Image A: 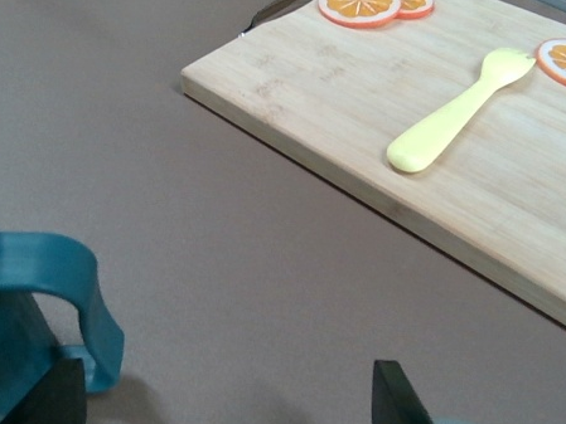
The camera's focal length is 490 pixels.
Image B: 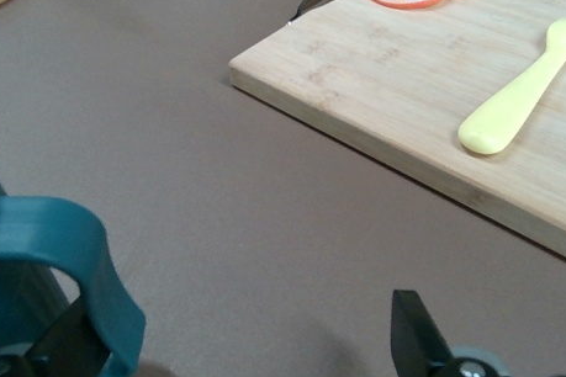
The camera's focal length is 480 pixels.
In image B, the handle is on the right.
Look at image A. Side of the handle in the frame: left.
